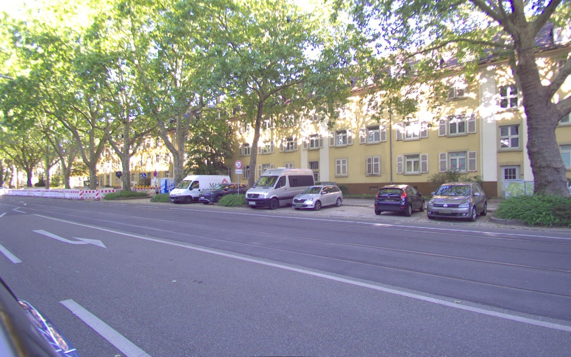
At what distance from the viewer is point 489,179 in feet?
73.2

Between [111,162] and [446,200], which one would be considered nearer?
[446,200]

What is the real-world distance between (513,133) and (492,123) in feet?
10.0

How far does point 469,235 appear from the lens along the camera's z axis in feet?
26.9

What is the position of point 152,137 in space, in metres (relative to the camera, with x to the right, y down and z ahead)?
(-18.76, -5.63, 43.30)

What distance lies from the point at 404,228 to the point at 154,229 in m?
8.29

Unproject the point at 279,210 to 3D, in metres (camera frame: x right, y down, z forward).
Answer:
(-0.06, 2.02, 18.61)

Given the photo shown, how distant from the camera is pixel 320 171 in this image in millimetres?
31528

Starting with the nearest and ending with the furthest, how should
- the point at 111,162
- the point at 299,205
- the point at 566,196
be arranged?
the point at 566,196
the point at 299,205
the point at 111,162

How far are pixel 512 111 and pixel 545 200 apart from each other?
13.5m

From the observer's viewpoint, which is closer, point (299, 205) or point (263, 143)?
point (299, 205)

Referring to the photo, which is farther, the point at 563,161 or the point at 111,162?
the point at 111,162

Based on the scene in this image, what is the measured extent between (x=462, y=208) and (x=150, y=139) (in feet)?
171

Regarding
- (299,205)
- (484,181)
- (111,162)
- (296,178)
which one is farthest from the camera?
(111,162)

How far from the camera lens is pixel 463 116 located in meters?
23.8

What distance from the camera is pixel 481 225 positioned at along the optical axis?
11254 millimetres

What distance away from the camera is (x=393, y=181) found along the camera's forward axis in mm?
26942

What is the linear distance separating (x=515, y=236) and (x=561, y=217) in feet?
13.3

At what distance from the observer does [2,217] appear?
15256mm

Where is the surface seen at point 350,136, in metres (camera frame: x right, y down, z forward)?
(6.89, -3.98, 29.63)

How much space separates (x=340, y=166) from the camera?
3019cm

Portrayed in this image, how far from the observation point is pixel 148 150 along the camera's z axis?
5366 cm

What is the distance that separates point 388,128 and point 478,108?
693 centimetres
